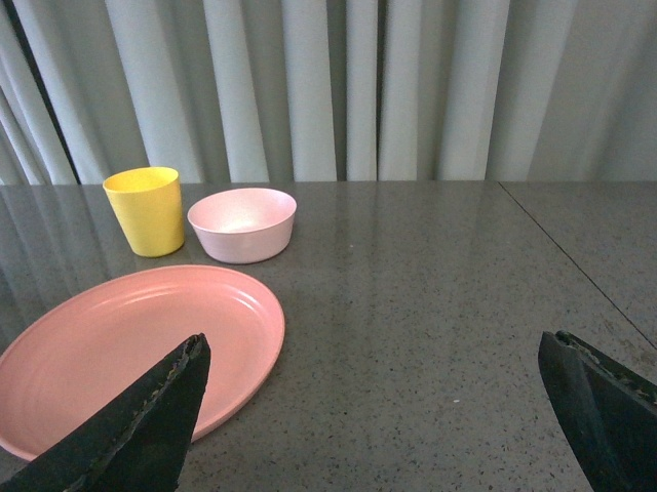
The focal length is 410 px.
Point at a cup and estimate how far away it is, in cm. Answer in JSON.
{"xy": [145, 199], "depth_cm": 41.1}
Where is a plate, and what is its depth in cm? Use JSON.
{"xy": [83, 353], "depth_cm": 31.9}
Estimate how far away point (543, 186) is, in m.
0.636
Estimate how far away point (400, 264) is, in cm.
44.0
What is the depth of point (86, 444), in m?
0.064
